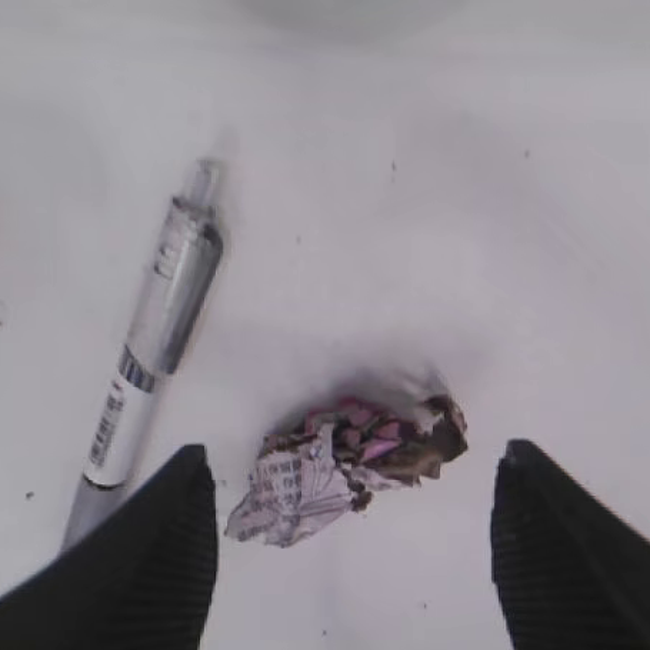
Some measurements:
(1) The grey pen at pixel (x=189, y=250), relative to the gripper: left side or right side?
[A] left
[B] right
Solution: A
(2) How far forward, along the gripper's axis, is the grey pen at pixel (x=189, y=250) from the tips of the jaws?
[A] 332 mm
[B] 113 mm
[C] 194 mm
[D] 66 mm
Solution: D
